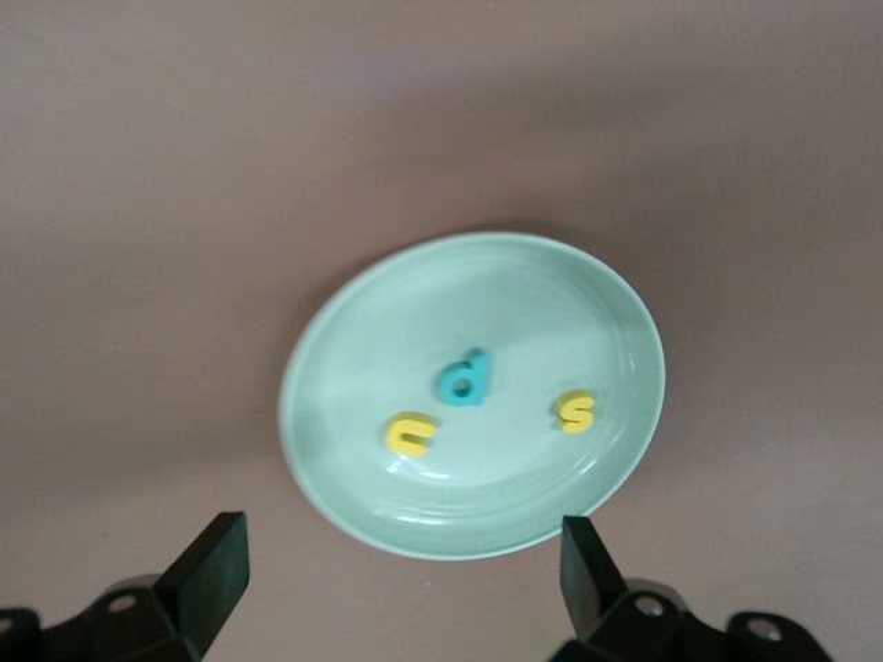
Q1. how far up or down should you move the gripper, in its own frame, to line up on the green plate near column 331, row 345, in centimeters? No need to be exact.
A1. 4 cm up

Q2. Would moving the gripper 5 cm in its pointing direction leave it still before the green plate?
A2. Yes

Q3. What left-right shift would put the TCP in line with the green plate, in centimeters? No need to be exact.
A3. 4 cm left

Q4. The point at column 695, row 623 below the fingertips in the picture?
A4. Yes

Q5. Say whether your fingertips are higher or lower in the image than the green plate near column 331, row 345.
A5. Lower

